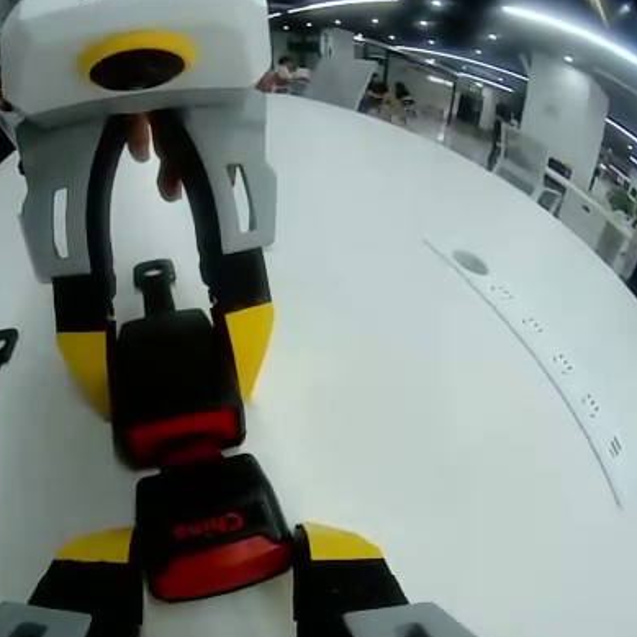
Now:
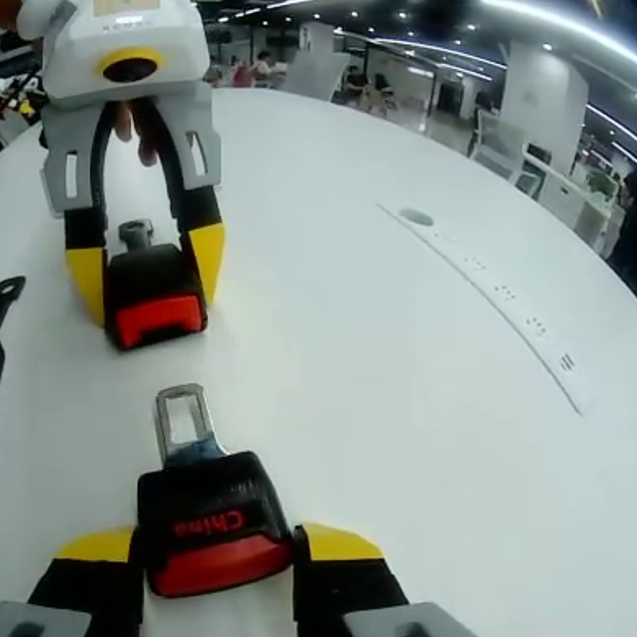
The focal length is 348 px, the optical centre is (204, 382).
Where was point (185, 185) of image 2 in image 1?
[223, 246]
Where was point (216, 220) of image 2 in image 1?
[264, 298]
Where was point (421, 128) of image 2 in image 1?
[440, 138]
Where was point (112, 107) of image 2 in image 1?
[119, 122]
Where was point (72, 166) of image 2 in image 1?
[62, 211]
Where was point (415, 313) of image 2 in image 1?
[477, 402]
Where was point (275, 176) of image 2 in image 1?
[313, 201]
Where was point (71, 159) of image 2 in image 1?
[60, 201]
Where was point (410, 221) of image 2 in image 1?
[463, 268]
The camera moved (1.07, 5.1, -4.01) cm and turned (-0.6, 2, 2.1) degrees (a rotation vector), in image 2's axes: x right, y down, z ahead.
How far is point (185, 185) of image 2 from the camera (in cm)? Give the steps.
Match in image 1: (223, 246)
Lens distortion: too large to triangulate
Estimated depth ≈ 16.9 cm
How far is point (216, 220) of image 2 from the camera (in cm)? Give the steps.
Match in image 1: (264, 298)
Lens distortion: too large to triangulate
Estimated depth ≈ 18.1 cm
